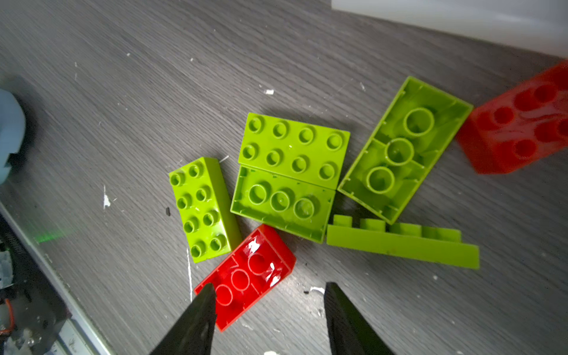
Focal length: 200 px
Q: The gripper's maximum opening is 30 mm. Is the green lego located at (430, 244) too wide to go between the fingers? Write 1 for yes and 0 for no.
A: 0
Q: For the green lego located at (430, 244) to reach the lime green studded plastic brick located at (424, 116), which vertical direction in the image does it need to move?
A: Up
